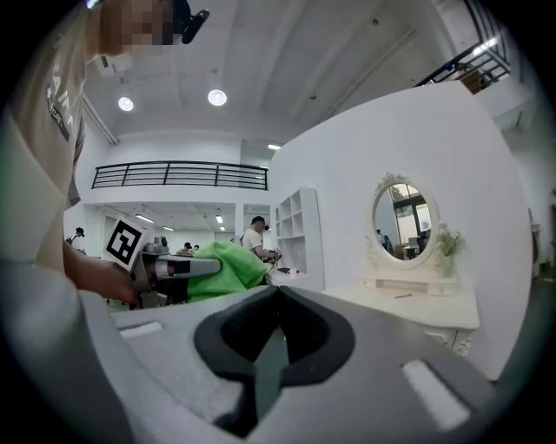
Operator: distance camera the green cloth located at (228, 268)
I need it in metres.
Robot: Its depth is about 0.223 metres.
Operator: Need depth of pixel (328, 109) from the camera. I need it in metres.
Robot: Its depth is about 3.718 metres.
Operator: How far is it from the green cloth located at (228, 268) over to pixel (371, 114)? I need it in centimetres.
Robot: It comes to 175.7 centimetres.
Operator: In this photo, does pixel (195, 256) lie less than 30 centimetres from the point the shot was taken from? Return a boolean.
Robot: true
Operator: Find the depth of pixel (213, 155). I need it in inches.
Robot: 145.6 inches.
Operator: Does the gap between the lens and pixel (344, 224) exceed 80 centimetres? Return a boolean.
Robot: true
